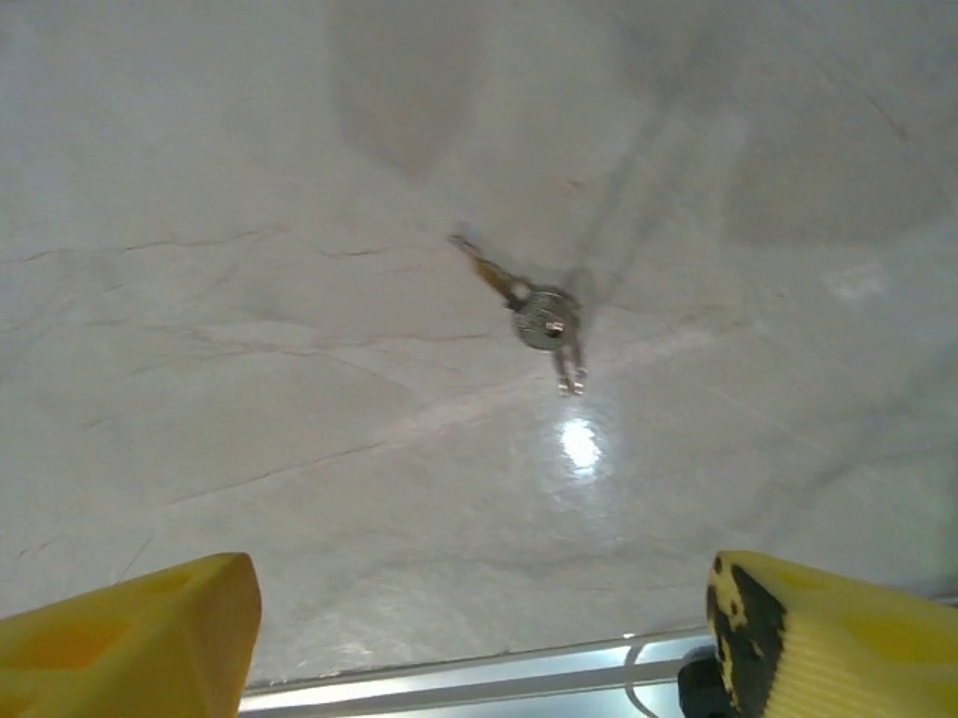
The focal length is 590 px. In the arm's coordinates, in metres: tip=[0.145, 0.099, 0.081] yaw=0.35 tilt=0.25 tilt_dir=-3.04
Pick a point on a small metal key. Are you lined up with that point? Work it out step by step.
Small metal key: pixel (547, 313)
Spot straight below the gripper: (544, 387)
Offset right in the picture ≈ 0.000 m
Offset up in the picture ≈ 0.021 m
Picture right, in the arm's axes = (cos(yaw), sin(yaw)) = (cos(0.35), sin(0.35)) = (0.939, 0.343)
Picture up, in the arm's axes = (-sin(yaw), cos(yaw)) = (-0.343, 0.939)
Move = offset right × picture right + offset up × picture up = 0.000 × (0.939, 0.343) + 0.021 × (-0.343, 0.939) = (-0.007, 0.020) m
Goal = tip + move = (0.145, 0.099) + (-0.007, 0.020) = (0.138, 0.119) m
Distance to move = √((-0.007)² + 0.020²) = 0.021 m
Lined up (within 0.02 m)? 0.021 ≥ 0.02, so no
